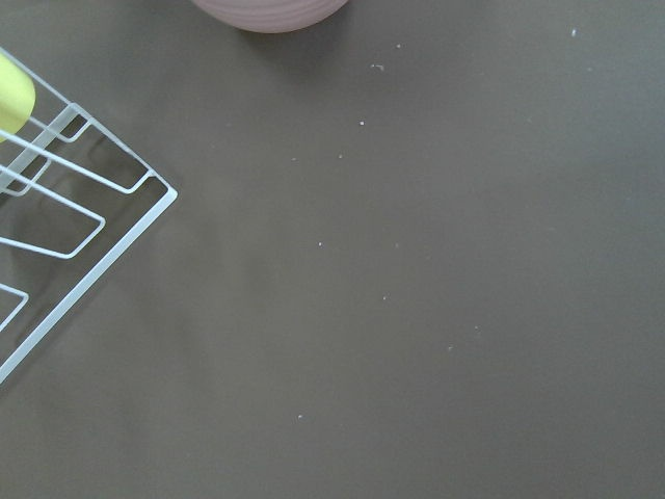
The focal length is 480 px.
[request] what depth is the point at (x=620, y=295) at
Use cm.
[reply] The point at (x=620, y=295) sits about 35.4 centimeters away.
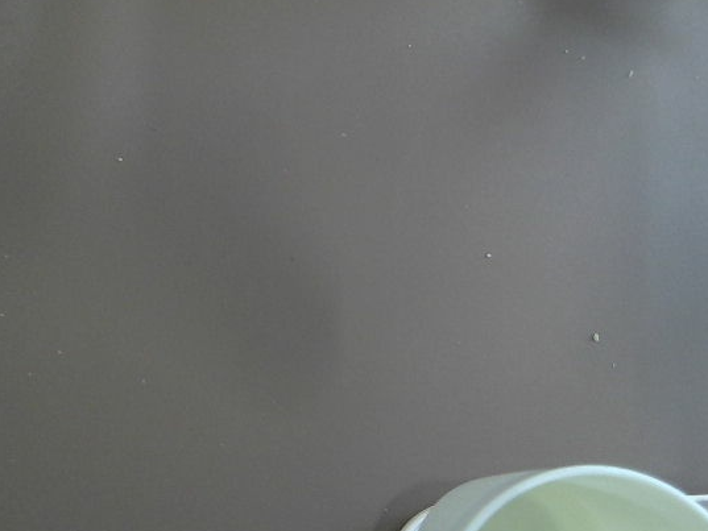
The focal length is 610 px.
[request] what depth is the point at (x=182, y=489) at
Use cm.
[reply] The point at (x=182, y=489) sits about 30.3 centimeters away.
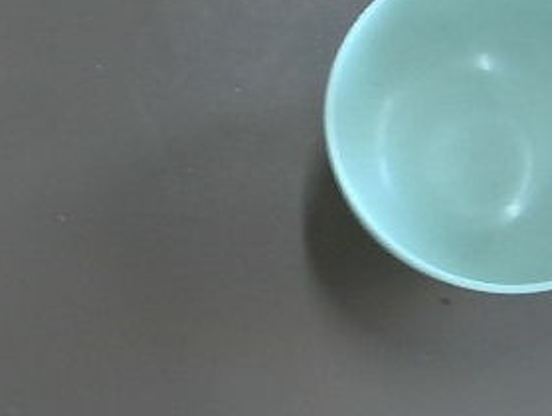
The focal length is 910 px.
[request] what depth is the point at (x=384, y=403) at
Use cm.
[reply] The point at (x=384, y=403) sits about 38.3 centimeters away.
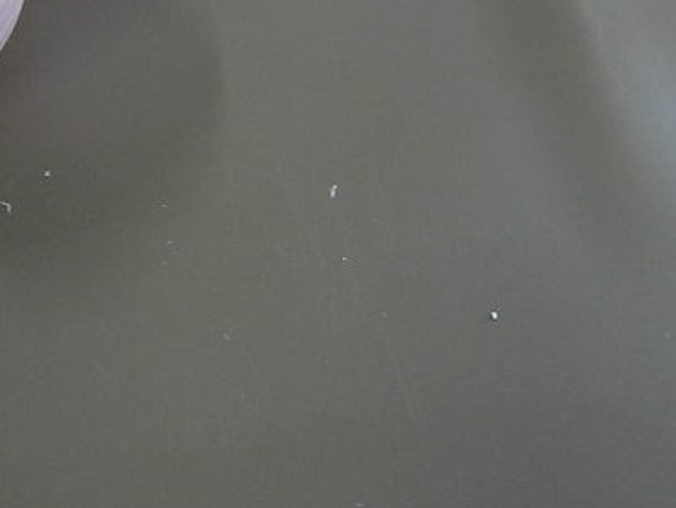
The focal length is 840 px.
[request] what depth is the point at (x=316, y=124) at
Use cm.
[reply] The point at (x=316, y=124) sits about 44.3 centimeters away.
